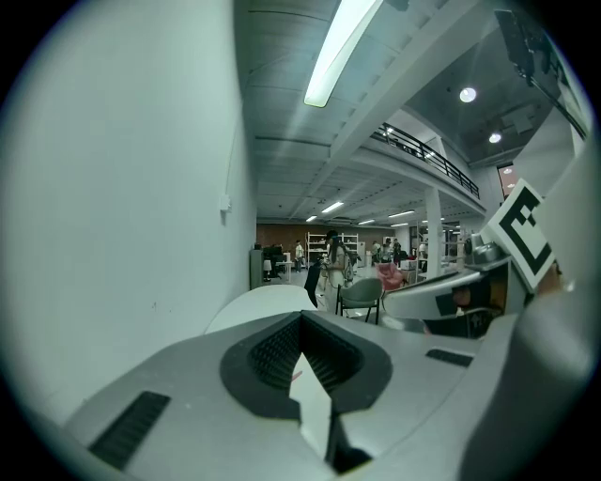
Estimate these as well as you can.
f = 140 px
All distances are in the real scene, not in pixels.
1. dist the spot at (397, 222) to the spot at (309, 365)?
6.25 m
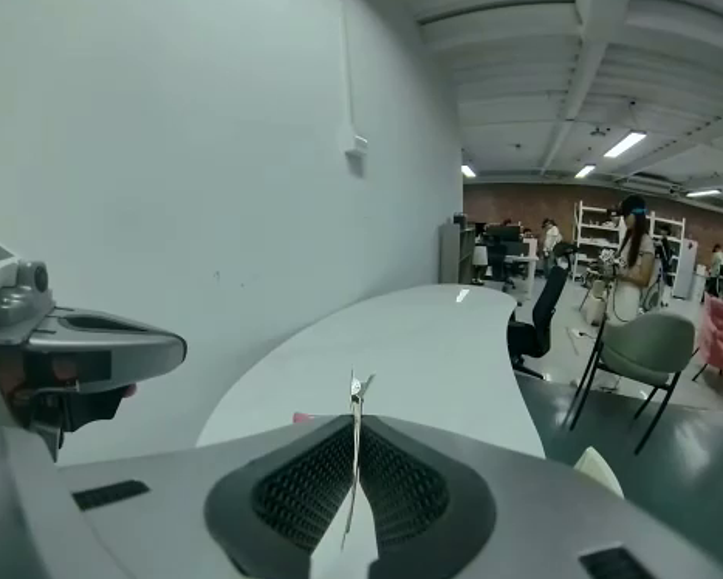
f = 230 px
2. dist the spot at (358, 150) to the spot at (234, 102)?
0.43 m
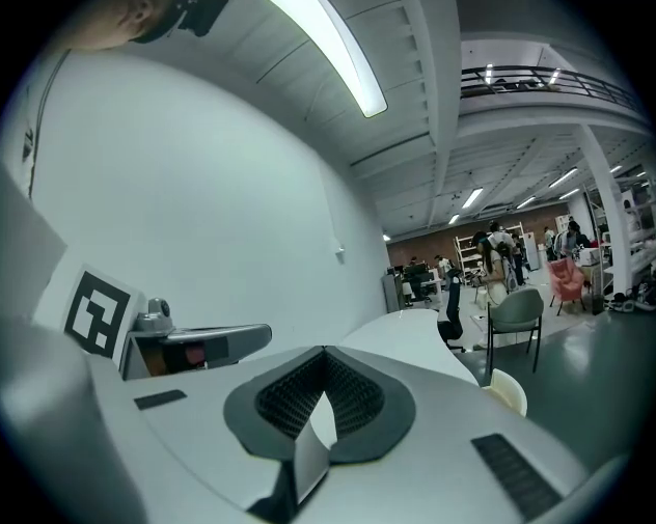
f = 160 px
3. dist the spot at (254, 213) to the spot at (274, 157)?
0.40 m
